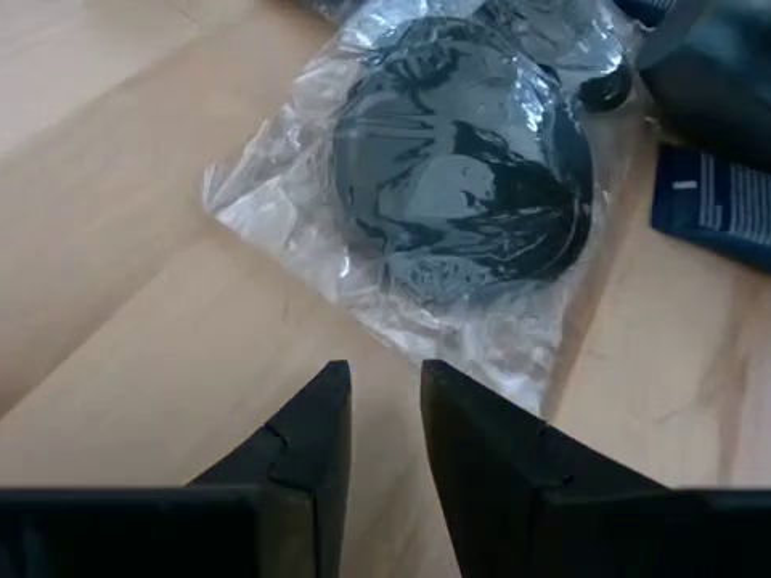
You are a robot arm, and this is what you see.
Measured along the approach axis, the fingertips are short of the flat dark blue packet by 7 cm.
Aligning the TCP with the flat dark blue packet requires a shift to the right.
